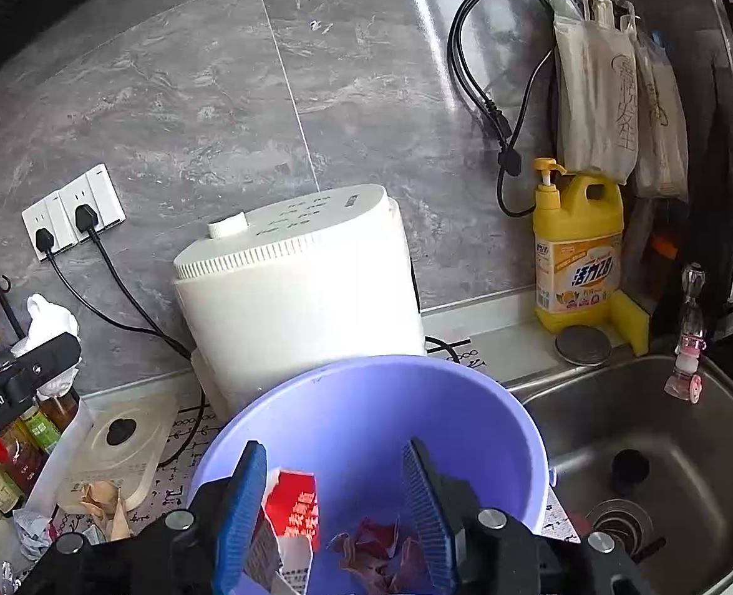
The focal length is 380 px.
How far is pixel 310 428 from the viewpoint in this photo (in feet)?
0.87

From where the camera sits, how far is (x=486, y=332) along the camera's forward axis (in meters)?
0.56

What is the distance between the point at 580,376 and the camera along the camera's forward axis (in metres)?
0.44

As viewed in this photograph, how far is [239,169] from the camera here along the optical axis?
17.53 inches

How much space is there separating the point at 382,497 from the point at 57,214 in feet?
1.82

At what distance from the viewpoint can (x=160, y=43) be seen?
357 millimetres

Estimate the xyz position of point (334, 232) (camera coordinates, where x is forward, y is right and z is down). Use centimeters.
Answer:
(25.9, -2.2, -4.5)

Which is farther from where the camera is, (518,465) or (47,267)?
(47,267)

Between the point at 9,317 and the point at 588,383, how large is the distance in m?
0.89

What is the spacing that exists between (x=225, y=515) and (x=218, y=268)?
21.6 centimetres

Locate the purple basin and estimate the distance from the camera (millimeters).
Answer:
(369,414), 272 millimeters

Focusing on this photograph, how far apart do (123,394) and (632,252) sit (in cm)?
85.5

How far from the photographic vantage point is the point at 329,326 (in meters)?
0.28

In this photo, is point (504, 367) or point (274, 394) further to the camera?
point (504, 367)

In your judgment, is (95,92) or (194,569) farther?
(95,92)

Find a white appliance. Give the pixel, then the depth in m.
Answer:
[300, 290], 0.264 m

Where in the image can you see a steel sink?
(669, 470)

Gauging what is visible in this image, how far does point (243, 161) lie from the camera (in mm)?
442

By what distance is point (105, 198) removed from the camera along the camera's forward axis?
41.5cm

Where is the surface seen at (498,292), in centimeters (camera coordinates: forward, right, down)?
(55.3, 19.8, -1.1)

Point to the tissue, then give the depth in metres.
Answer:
(48, 314), 0.205 metres
